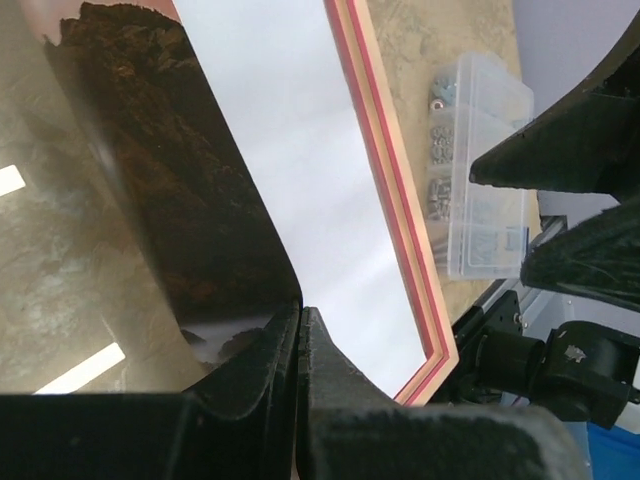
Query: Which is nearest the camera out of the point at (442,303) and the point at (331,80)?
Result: The point at (331,80).
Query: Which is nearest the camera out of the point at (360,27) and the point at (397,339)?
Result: The point at (360,27).
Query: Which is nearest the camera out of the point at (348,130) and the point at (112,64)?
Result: The point at (112,64).
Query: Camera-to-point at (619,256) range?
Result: 142 mm.
